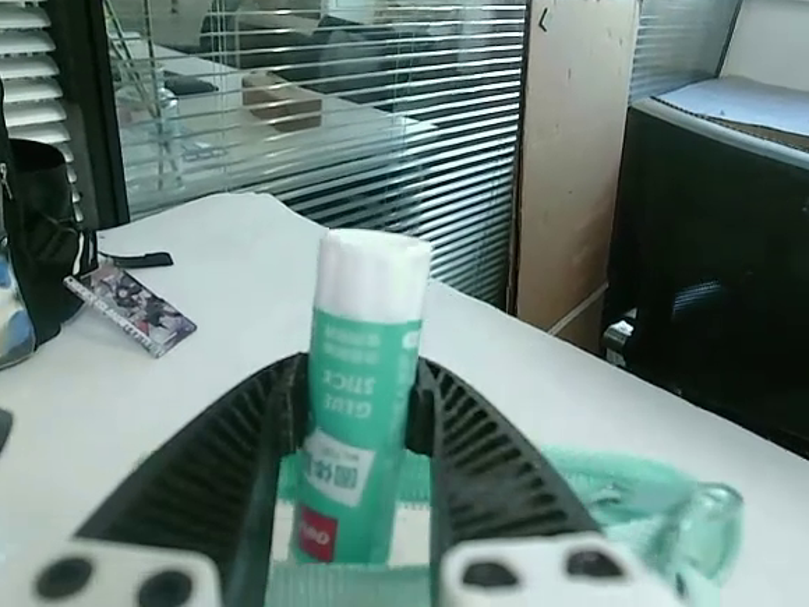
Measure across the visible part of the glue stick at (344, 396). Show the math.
Real span ≈ 2.0 cm
Edges: (309, 393), (408, 404)
Span in the image = √((408 − 309)² + (404 − 393)²) = 100 px
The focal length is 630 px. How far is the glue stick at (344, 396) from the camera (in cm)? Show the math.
Distance from the camera = focal length × real span ÷ span in the image = 630 × 2.0 ÷ 100 = 12.6 cm
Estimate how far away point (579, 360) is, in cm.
52.9
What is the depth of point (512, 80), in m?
1.162
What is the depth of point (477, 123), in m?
1.133
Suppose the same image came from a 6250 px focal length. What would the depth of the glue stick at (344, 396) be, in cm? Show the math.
Distance from the camera = focal length × real span ÷ span in the image = 6250 × 2.0 ÷ 100 = 125.0 cm
